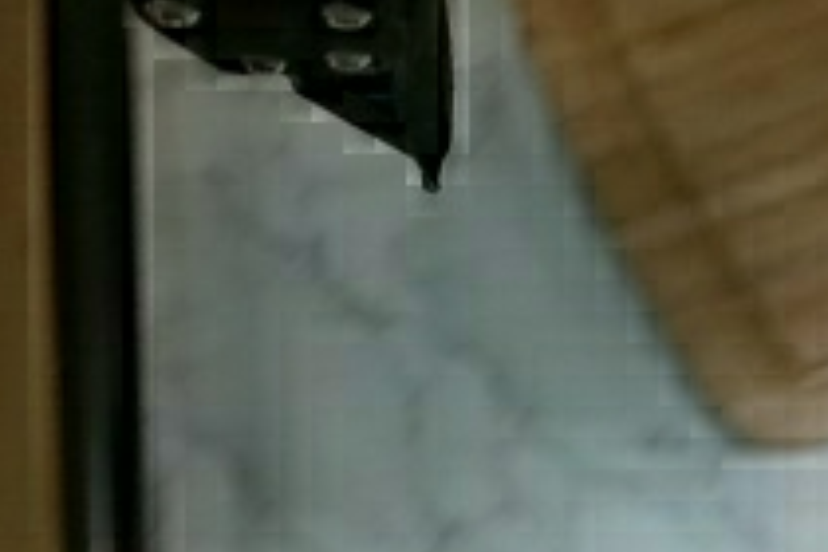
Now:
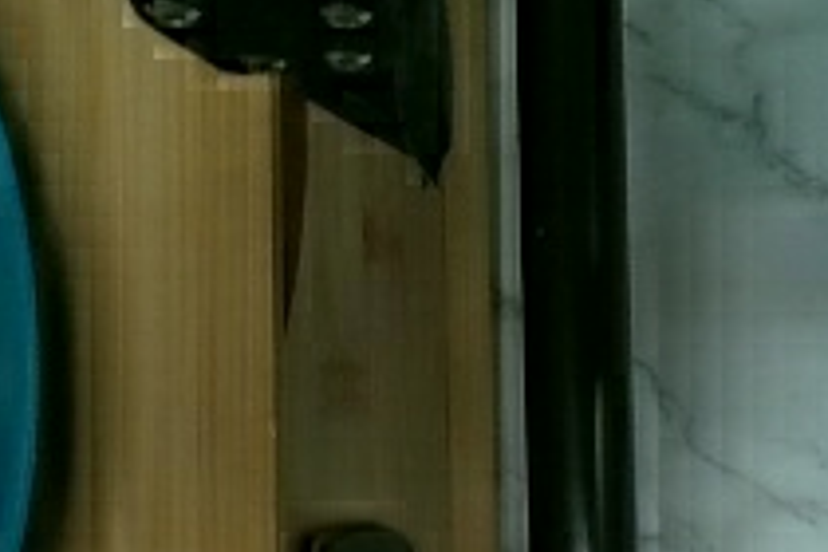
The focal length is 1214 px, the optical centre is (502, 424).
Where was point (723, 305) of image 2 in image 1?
[299, 402]
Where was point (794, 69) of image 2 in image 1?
[358, 207]
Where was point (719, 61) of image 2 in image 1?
[299, 196]
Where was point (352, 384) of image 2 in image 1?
out of view
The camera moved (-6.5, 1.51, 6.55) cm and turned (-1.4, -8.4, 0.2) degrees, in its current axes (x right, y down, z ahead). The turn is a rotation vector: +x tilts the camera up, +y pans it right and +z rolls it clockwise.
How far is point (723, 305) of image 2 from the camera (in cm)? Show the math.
Match in image 1: (299, 402)
Lens distortion: small
Without the rotation = (299, 402) rotated by (1.4, 8.4, -0.2) degrees = (479, 373)
Disparity in x = 479 - 723 = -244 px
Pixels from centre = 479 - 502 = -23 px
Depth = (focal length · move right - pixels from centre · move ahead) / disparity = (1214 · (-6.5) - (-23) · 6.55) / (-244) = (-7891 - (-150.65)) / (-244) = -7740.35 / (-244) = 31.7 cm
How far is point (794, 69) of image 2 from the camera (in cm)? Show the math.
Match in image 1: (358, 207)
Lens distortion: small
Without the rotation = (358, 207) rotated by (1.4, 8.4, -0.2) degrees = (536, 178)
Disparity in x = 536 - 794 = -258 px
Pixels from centre = 536 - 502 = 34 px
Depth = (focal length · move right - pixels from centre · move ahead) / disparity = (1214 · (-6.5) - 34 · 6.55) / (-258) = (-7891 - 222.7) / (-258) = -8113.7 / (-258) = 31.4 cm
